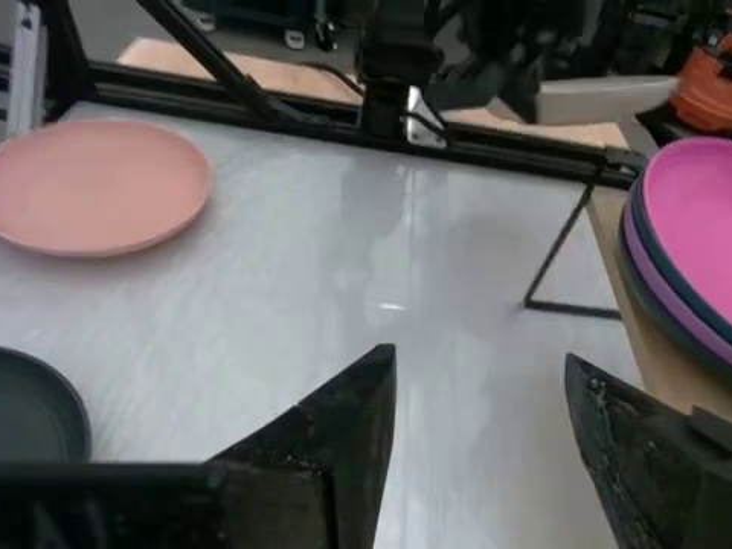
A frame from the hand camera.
Input: So in this frame, is the gripper off to the right or the left of the black plate near (12, 418)?
Output: right
Input: I need the gripper to get away from the black plate near (12, 418). In the image, should it go down or up?
Output: up
